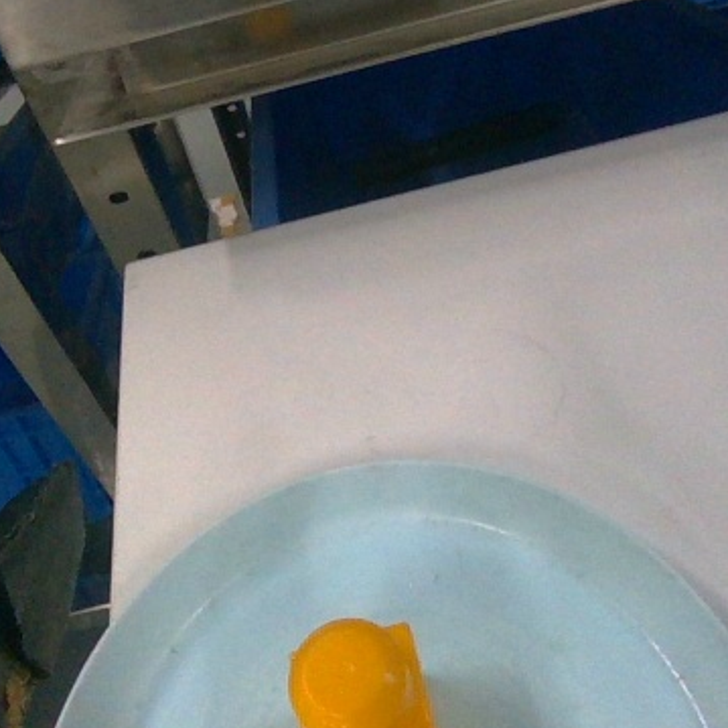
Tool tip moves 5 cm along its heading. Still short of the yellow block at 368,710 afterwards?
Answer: nope
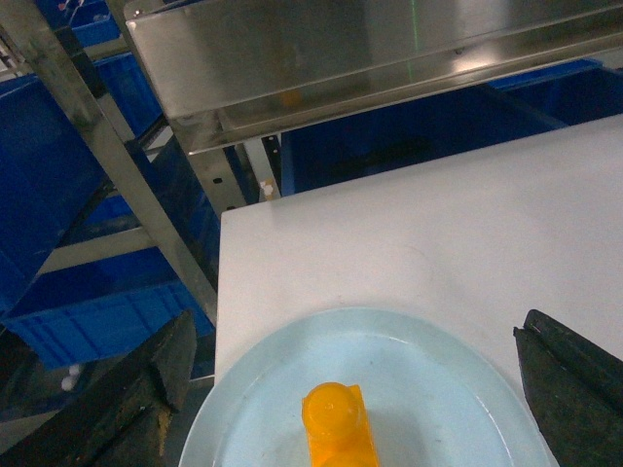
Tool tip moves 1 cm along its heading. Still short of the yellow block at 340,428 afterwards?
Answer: yep
